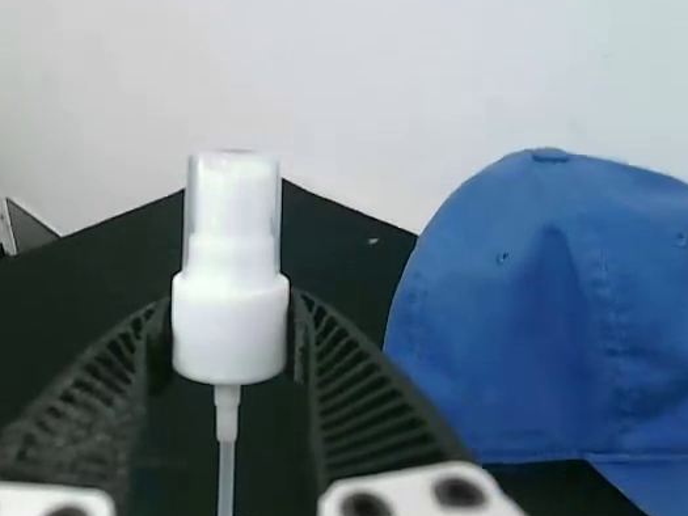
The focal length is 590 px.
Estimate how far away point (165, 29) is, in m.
0.620
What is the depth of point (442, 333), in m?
0.248
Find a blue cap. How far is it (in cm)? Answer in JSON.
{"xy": [548, 311], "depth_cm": 23.5}
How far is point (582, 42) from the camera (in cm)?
34.8
